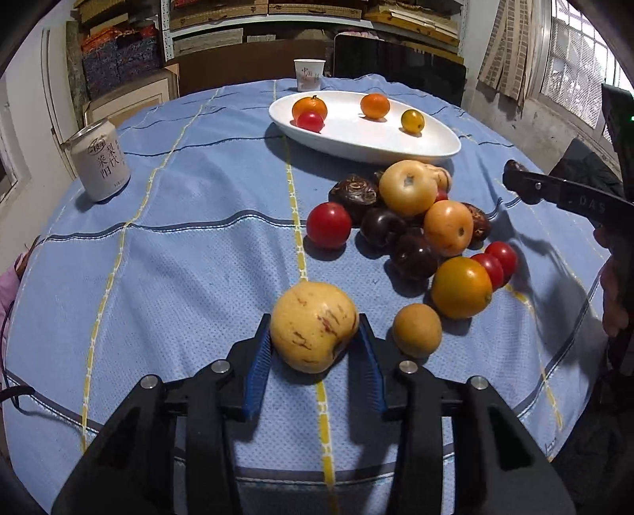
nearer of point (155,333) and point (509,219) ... point (155,333)
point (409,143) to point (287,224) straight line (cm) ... 22.3
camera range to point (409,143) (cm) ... 28.4
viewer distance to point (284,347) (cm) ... 9.6
